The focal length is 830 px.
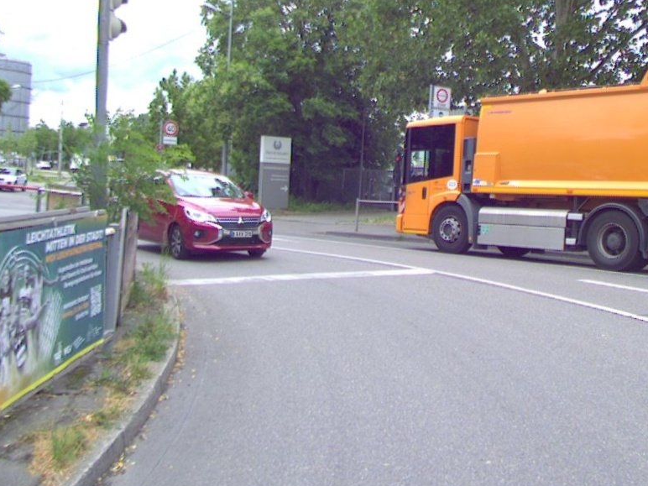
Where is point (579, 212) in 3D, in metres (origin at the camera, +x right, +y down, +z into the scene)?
(4.61, -0.52, 14.87)

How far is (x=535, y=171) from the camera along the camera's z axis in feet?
51.7

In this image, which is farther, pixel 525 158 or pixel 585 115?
pixel 525 158

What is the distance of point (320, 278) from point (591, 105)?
21.6 ft

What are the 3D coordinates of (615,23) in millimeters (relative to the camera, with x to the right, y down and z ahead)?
(8826, -6398, 24685)

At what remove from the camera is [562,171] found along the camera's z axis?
15.3m

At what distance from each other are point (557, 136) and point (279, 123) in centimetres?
2689

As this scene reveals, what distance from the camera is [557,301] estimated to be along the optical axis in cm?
975

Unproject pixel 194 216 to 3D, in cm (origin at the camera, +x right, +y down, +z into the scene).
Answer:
(-209, -41, 1353)

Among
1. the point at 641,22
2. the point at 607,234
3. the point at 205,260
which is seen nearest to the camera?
the point at 205,260

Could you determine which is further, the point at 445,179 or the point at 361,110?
the point at 361,110

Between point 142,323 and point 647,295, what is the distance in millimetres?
6576

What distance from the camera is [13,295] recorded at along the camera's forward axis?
14.3ft

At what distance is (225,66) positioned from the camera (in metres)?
37.1

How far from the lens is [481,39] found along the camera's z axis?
71.8 feet

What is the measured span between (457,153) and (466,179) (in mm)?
562

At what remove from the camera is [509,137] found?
53.3ft

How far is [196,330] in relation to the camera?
306 inches

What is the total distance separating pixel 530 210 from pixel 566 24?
38.7 ft

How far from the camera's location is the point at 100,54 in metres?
7.81

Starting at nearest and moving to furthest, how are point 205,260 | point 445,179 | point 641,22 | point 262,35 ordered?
point 205,260 → point 445,179 → point 641,22 → point 262,35

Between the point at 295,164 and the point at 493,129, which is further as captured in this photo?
the point at 295,164

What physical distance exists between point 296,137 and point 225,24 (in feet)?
19.9
